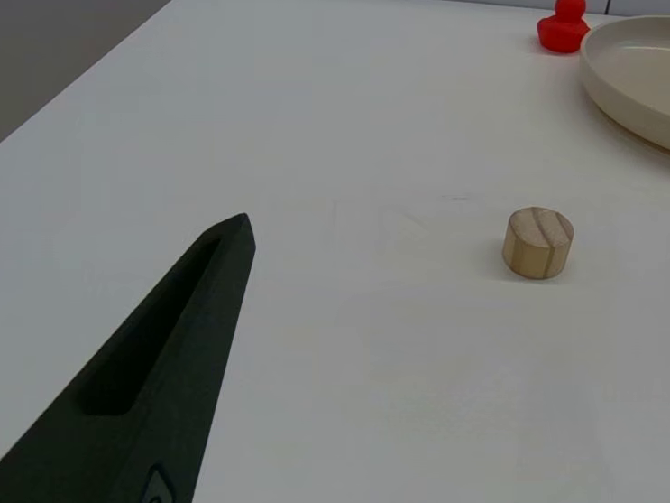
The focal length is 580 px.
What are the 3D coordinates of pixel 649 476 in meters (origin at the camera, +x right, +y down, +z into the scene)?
(0.112, 0.080, 0.190)

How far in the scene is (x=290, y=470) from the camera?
20.3 cm

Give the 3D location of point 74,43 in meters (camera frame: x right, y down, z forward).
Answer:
(-0.275, -0.224, 0.683)

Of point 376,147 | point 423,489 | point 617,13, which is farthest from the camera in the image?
point 617,13

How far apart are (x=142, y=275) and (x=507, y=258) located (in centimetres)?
17.3

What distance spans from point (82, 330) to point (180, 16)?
0.38 m

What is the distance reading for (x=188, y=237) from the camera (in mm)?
310

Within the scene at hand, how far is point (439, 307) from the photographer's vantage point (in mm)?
263

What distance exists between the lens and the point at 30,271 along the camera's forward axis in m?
0.30

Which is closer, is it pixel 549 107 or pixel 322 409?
pixel 322 409

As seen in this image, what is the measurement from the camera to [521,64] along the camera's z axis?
1.552 feet

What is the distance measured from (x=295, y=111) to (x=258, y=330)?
7.97 inches

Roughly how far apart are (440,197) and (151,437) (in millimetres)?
273

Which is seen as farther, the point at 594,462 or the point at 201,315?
the point at 594,462

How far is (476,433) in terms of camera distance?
0.21 metres

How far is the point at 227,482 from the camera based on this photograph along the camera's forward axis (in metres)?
0.20

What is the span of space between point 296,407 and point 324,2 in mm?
471

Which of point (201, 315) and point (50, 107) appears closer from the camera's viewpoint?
point (201, 315)

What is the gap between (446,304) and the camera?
26.4 centimetres

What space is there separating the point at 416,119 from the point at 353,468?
0.26 meters

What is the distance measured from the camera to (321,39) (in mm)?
511

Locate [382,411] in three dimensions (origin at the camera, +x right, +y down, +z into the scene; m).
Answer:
(0.019, 0.061, 0.221)

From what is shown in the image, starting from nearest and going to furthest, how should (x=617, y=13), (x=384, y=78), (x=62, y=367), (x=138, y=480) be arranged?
(x=138, y=480) < (x=62, y=367) < (x=384, y=78) < (x=617, y=13)
